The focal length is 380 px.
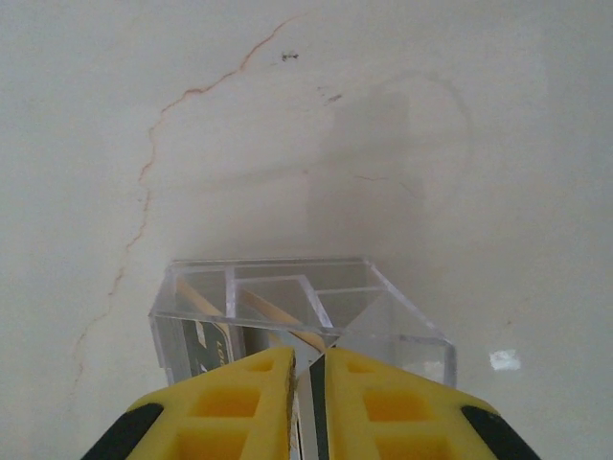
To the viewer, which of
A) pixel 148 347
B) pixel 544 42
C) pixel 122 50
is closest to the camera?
pixel 544 42

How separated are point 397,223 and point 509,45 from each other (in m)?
0.076

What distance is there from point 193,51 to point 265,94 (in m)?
0.034

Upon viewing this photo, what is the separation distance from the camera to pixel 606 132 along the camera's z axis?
135mm

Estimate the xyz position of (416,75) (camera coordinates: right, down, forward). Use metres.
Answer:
(0.042, -0.058, 0.140)

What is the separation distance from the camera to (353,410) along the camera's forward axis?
0.063 m

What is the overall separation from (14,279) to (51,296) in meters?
0.022

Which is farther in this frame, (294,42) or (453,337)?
(453,337)

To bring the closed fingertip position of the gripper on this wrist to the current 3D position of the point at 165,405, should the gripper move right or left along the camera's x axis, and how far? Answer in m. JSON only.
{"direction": "left", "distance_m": 0.025}

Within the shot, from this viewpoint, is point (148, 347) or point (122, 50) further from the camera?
point (148, 347)

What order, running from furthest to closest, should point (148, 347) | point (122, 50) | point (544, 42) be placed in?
point (148, 347)
point (122, 50)
point (544, 42)

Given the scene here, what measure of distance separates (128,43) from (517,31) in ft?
0.491

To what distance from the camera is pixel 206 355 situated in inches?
5.84

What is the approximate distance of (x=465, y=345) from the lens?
16.4 cm

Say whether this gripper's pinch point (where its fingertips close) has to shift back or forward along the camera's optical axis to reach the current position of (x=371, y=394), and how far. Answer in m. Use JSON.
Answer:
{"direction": "back", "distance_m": 0.024}

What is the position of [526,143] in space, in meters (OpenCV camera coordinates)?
(0.083, -0.033, 0.140)

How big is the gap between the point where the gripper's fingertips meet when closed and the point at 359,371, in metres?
0.018

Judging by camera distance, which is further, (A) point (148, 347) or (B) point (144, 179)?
(A) point (148, 347)

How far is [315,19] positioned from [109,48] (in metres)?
0.087

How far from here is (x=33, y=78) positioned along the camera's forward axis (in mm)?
165

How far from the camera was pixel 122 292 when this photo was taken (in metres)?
0.187

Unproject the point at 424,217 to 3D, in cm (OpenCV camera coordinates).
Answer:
(4.9, -0.5, 15.4)

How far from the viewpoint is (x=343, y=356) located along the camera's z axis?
0.275 ft

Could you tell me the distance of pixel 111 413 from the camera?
0.209 meters

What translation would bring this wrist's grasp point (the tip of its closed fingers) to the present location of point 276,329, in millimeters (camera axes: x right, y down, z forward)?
(-10, -2, 27)

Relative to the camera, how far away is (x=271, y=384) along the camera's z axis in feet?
0.233

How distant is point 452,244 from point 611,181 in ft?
0.199
